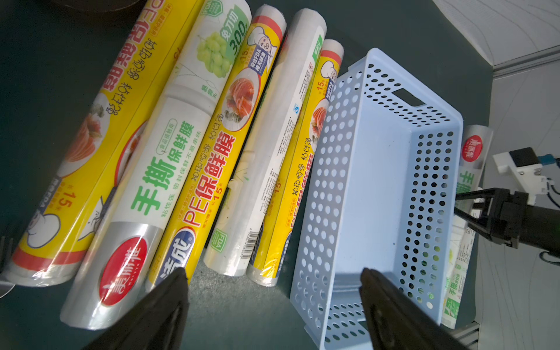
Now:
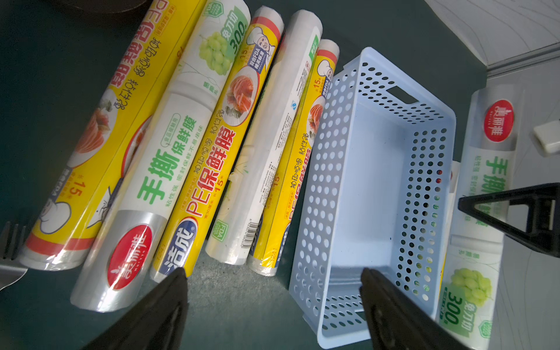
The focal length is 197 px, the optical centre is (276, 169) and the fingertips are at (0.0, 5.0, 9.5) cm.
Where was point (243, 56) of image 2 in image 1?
[243, 57]
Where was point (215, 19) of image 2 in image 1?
[214, 18]
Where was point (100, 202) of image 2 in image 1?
[92, 213]
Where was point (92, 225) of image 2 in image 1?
[83, 237]
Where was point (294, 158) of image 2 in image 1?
[296, 164]
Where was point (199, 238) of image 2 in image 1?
[197, 248]
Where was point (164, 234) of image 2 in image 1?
[160, 245]
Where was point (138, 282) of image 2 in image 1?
[132, 296]
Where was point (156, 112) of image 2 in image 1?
[152, 117]
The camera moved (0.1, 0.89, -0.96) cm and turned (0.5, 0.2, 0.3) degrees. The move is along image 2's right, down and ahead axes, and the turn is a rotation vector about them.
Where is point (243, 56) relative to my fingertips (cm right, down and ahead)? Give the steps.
Same point in image 1: (243, 57)
Lens distortion: small
Corrected for the turn = (243, 57) rotated by (-0.5, -0.2, -0.3) degrees = (242, 59)
Parallax in y = 59 - 56 = 3 px, too small to triangulate
Estimated depth ≈ 22.4 cm
Right of the camera ≈ -3.8 cm
Down from the camera ≈ -12.1 cm
From the fingertips = (right, down, depth) - fingertips = (-3.8, -12.1, 22.4) - (0.0, 5.0, 9.5) = (-3.8, -17.1, 12.9) cm
Between the fingers? no
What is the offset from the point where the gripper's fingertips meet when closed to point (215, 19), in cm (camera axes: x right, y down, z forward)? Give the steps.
Same point in image 1: (214, 18)
Lens distortion: small
Corrected for the turn = (214, 18) rotated by (-0.5, -0.2, -0.3) degrees = (213, 21)
Parallax in x = 213 - 215 = -2 px, too small to triangulate
Estimated depth ≈ 19.8 cm
Right of the camera ≈ -6.2 cm
Down from the camera ≈ -14.2 cm
From the fingertips = (right, down, depth) - fingertips = (-6.2, -14.2, 19.8) - (0.0, 5.0, 9.5) = (-6.2, -19.2, 10.3) cm
Between the fingers? no
